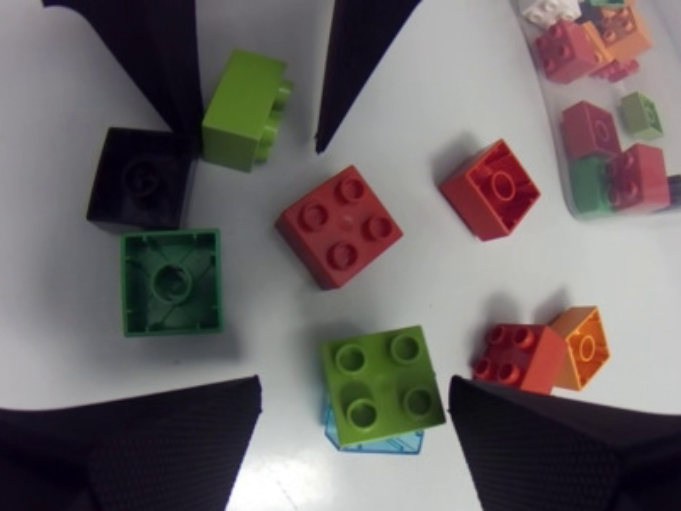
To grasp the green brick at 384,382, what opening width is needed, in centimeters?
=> approx. 3.1 cm
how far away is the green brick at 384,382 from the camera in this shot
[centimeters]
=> approx. 10.9 cm
